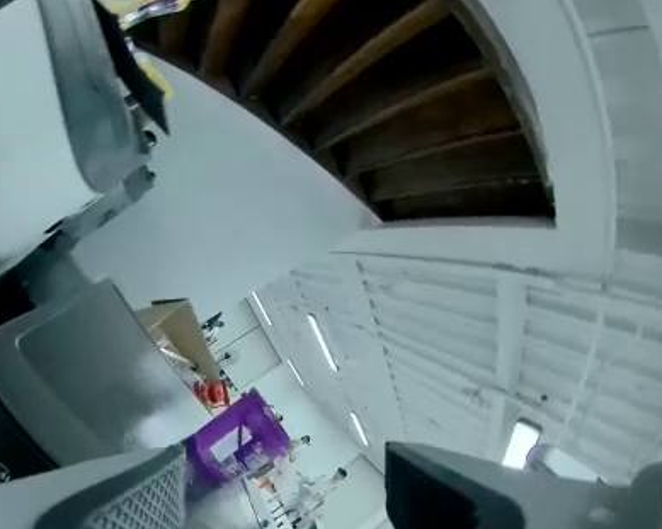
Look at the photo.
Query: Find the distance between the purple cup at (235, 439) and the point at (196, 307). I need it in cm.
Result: 129.5 cm
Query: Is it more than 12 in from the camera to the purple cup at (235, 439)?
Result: yes
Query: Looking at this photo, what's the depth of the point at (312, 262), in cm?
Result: 385.7 cm
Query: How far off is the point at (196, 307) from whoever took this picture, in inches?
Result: 58.7 in
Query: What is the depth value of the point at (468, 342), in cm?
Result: 211.3 cm
